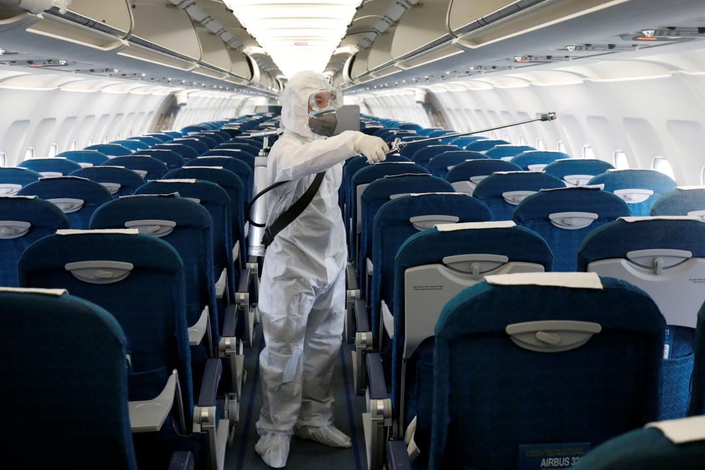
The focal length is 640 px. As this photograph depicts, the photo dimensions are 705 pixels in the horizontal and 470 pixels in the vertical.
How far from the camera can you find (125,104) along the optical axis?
21.2m

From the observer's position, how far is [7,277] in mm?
4088

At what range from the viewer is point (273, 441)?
3.87 metres

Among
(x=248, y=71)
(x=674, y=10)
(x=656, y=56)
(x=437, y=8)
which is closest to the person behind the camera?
(x=674, y=10)

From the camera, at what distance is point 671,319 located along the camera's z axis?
2.97 metres

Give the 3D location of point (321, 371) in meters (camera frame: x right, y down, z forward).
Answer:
(-0.20, 0.86, 4.03)

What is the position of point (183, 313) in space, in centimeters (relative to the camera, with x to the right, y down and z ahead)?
(-73, 34, 275)

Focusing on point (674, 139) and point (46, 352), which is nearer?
point (46, 352)

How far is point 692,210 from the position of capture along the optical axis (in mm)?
4201

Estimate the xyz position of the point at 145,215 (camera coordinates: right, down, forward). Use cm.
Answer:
(-121, -11, 373)

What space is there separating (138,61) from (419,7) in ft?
14.7

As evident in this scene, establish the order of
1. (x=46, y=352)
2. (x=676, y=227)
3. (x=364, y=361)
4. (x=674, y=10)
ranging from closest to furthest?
(x=46, y=352) < (x=676, y=227) < (x=674, y=10) < (x=364, y=361)

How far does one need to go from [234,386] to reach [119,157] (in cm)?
510

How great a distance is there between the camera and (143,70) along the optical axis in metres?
10.1

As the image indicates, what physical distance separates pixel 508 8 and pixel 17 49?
4031 millimetres

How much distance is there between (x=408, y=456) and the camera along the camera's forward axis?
241 cm

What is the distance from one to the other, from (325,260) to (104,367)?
2.13 meters

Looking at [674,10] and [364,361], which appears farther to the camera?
[364,361]

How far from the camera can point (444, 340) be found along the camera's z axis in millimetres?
1762

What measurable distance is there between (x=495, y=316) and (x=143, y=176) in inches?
280

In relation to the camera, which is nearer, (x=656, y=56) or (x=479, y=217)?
(x=479, y=217)

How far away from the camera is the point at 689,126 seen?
8.74 metres

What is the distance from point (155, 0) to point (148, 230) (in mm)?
6877
